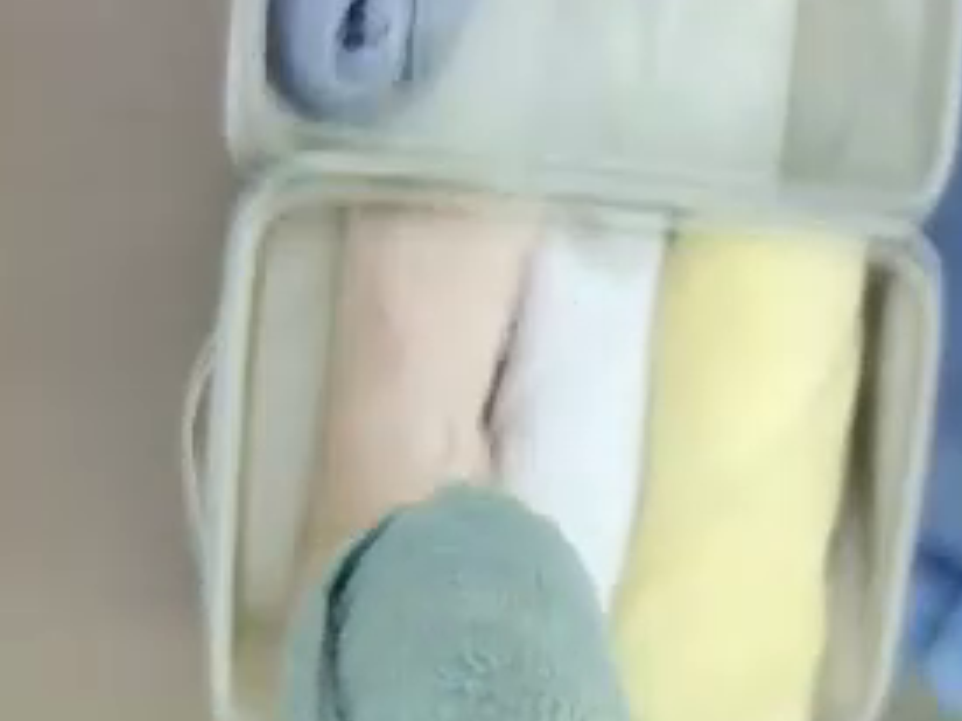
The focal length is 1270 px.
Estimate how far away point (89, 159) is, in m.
0.538
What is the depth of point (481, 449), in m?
0.531
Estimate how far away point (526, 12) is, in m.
0.561
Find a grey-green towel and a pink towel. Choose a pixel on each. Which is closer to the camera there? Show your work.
Grey-green towel: at (453, 684), depth ≈ 16.1 cm
Pink towel: at (386, 421), depth ≈ 51.5 cm
Comparison: 16.1 < 51.5
Answer: grey-green towel
